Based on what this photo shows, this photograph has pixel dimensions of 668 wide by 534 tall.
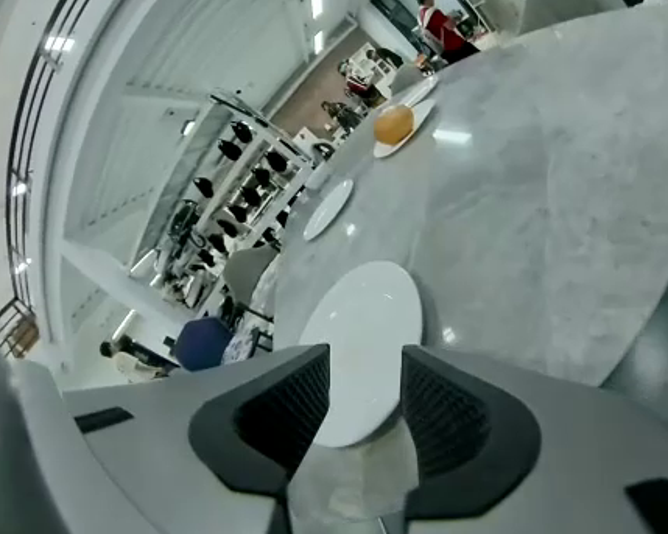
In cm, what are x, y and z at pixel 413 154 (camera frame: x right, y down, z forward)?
(11.4, -16.3, 30.6)

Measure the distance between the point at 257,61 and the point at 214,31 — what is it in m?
1.715

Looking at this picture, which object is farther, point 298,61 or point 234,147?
point 298,61

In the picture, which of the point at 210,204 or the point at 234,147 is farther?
the point at 234,147

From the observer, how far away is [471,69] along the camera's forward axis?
1.007 feet

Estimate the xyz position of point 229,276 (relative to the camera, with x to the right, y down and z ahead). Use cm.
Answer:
(-76.0, 7.9, 169.4)

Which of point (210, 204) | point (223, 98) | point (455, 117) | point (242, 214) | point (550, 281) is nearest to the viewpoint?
point (550, 281)

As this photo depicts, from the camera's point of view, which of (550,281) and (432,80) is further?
(432,80)

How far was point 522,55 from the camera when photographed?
19.0 cm

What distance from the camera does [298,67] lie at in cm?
393.8

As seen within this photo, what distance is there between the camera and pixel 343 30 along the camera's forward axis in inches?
135.36

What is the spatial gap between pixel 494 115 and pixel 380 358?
0.270 meters

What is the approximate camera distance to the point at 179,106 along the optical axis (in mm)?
2278

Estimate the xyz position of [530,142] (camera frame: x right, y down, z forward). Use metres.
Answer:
(0.159, -0.098, 0.135)

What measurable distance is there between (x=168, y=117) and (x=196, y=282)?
2.248 meters

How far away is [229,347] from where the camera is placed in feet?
5.525

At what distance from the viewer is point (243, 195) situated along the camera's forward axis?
2264 millimetres

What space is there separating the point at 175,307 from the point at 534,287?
284.1 cm

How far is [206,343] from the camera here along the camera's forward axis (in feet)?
5.414

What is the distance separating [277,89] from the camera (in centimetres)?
423.0

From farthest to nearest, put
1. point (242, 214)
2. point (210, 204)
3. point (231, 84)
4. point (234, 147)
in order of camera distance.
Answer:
point (231, 84) > point (242, 214) > point (234, 147) > point (210, 204)

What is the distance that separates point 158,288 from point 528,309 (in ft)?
9.563

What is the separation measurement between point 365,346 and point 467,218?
126 millimetres
